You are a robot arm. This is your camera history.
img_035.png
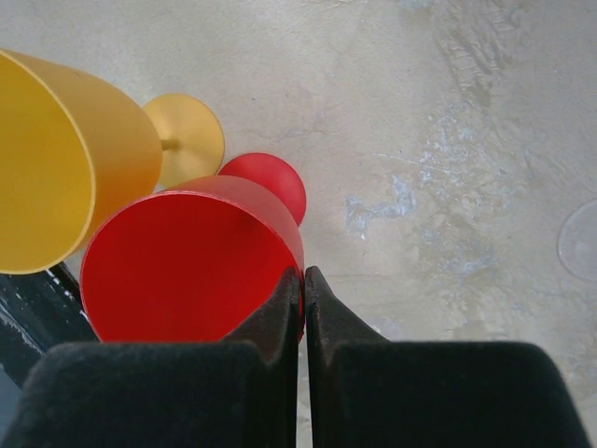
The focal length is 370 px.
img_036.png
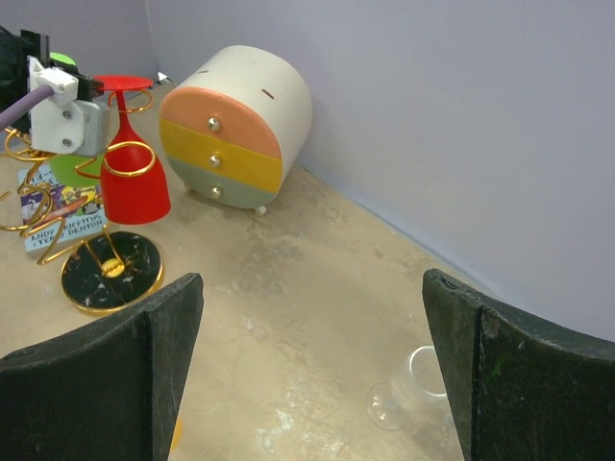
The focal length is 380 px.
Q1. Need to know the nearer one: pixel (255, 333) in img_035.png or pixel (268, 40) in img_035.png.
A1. pixel (255, 333) in img_035.png

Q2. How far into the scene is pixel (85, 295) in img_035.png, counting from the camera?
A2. approximately 133 mm

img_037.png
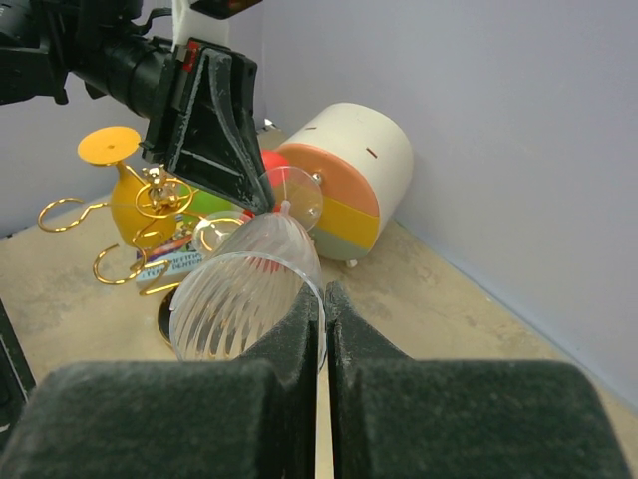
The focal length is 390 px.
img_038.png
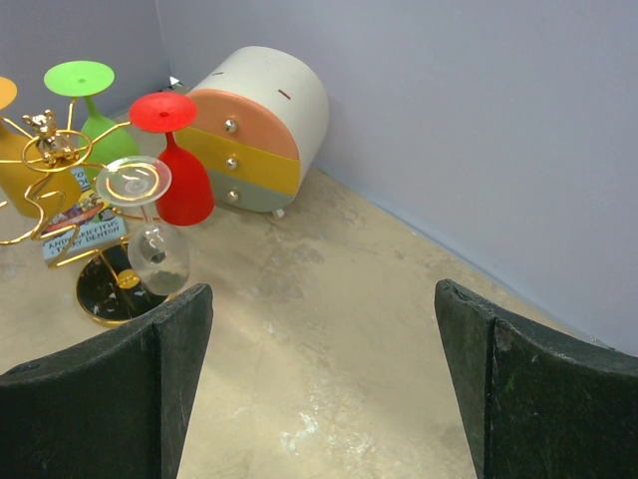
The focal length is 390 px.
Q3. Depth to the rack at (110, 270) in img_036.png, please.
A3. approximately 615 mm

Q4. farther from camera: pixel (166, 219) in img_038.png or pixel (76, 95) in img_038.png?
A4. pixel (166, 219) in img_038.png

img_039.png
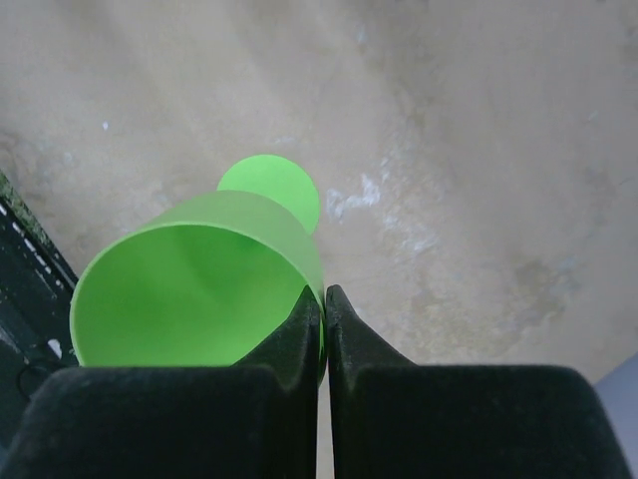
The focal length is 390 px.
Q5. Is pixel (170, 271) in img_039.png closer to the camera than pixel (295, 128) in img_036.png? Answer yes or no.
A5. yes

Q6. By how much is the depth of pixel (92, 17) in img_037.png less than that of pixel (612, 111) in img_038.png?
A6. 219 mm

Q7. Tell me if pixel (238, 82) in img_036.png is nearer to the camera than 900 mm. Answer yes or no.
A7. yes

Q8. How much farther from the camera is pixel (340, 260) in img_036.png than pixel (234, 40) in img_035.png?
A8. 457 mm

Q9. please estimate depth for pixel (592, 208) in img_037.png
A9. approximately 565 mm

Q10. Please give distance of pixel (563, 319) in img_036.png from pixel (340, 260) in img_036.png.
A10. approximately 429 mm

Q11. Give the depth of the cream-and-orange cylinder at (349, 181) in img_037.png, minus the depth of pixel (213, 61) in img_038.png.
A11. -280 mm

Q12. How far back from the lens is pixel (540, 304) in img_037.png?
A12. approximately 709 mm

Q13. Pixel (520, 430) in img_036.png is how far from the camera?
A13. approximately 81 mm

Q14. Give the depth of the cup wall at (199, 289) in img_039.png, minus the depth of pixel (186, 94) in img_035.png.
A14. -102 mm

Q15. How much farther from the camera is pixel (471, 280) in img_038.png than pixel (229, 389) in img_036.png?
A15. 193 mm

